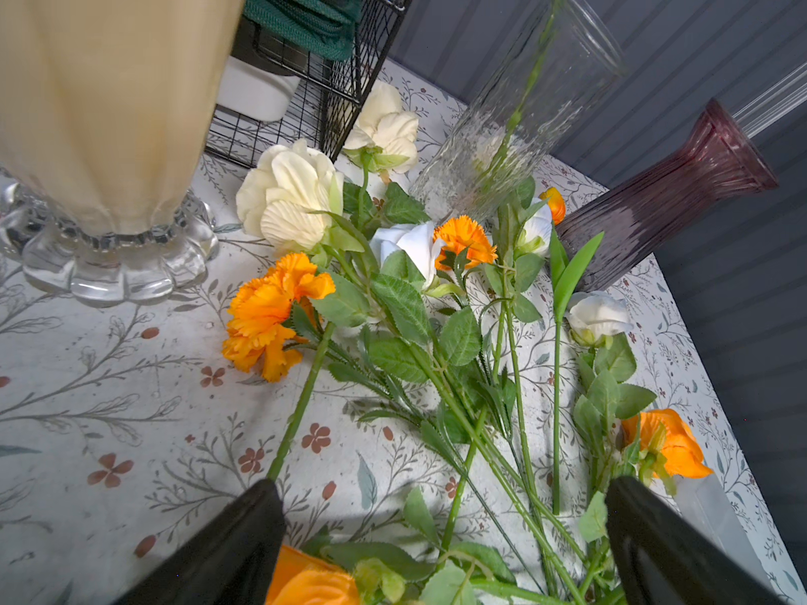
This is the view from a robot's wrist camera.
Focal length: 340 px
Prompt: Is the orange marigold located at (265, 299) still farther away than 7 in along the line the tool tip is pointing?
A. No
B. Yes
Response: A

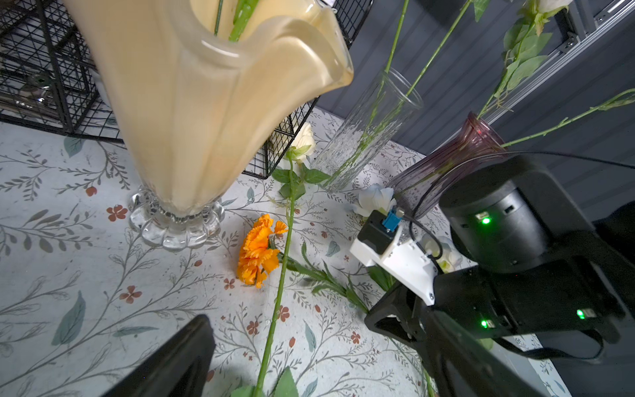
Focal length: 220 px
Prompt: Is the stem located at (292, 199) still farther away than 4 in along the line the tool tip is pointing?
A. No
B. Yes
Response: B

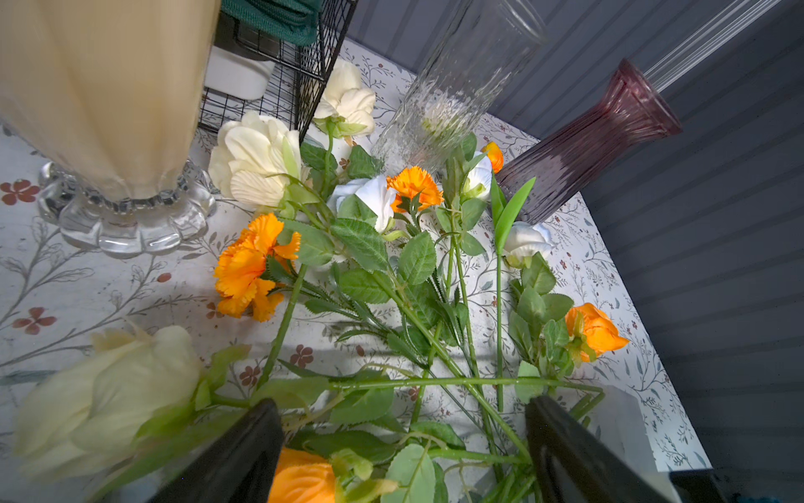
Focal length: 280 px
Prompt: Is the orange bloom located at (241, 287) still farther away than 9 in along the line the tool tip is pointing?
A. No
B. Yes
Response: A

